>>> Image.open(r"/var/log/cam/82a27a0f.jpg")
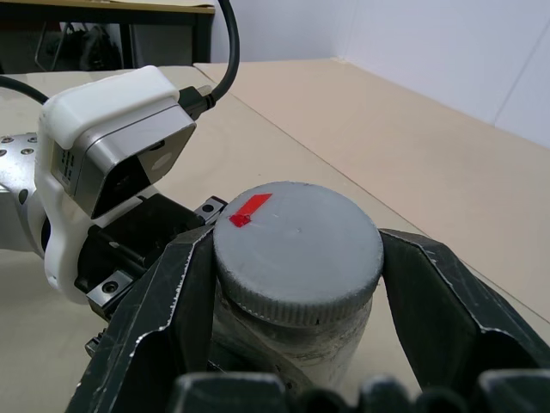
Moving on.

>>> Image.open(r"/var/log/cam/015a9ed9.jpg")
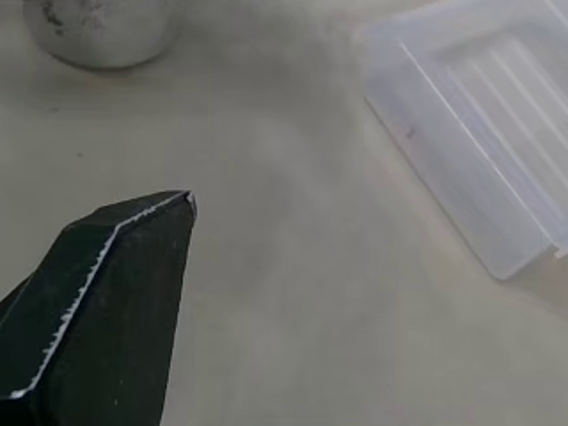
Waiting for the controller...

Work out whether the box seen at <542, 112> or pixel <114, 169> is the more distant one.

I think the box seen at <542, 112>.

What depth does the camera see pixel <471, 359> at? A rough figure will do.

I'd say 20 cm.

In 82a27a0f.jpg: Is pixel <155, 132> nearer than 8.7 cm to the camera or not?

Nope

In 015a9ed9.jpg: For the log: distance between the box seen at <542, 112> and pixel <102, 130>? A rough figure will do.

16 cm

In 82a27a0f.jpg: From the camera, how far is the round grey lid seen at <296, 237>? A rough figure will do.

The round grey lid seen at <296, 237> sits about 9 cm away.

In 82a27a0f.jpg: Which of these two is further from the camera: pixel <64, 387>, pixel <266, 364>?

Pixel <64, 387>, it's more distant.

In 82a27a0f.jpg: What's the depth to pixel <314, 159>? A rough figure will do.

Maybe 41 cm.

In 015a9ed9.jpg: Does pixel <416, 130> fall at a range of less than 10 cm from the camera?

Nope

